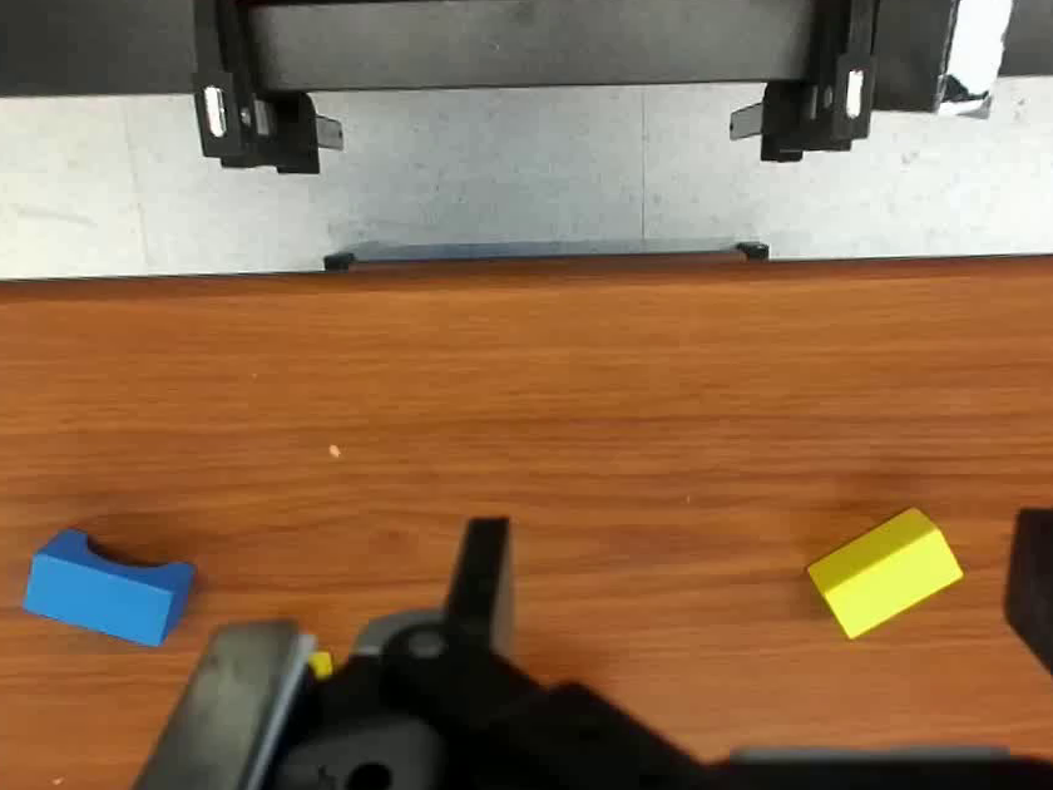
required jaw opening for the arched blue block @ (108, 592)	4 cm
